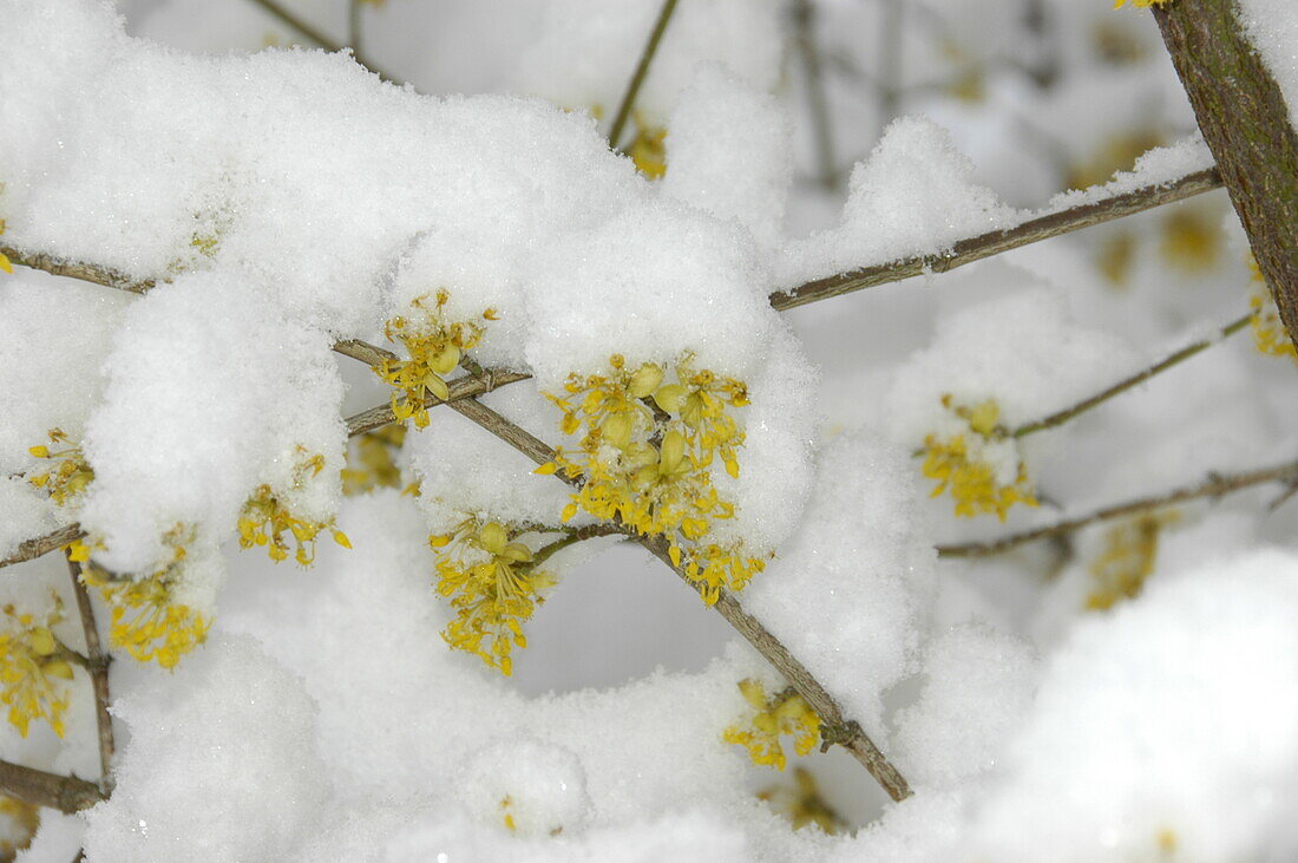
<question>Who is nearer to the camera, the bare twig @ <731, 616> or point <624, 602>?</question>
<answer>the bare twig @ <731, 616></answer>
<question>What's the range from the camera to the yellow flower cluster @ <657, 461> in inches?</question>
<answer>8.5 inches</answer>
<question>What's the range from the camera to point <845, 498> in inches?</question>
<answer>10.1 inches</answer>
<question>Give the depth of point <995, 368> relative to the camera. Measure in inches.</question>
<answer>12.0 inches</answer>
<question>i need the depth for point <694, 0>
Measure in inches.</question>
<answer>11.9 inches</answer>
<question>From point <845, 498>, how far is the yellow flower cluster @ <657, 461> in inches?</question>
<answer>2.0 inches</answer>
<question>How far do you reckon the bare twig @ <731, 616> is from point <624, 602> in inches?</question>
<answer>3.3 inches</answer>
